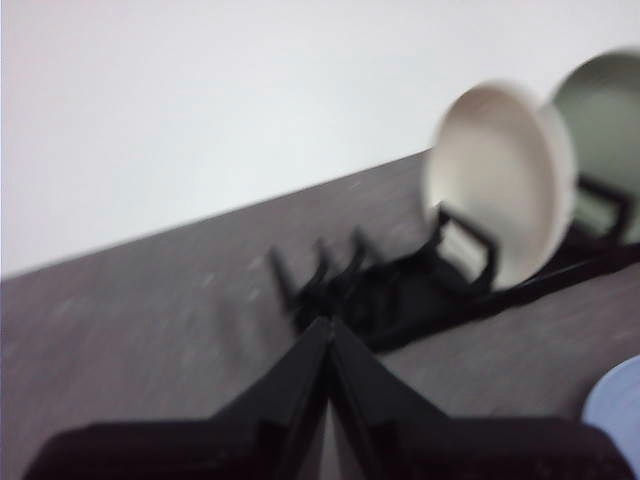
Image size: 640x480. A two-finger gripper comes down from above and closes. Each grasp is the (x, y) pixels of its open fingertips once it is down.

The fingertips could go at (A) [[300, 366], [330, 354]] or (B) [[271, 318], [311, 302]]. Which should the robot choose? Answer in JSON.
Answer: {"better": "B", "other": "misses"}

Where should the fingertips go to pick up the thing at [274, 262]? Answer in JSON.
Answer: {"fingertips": [[272, 310], [306, 298]]}

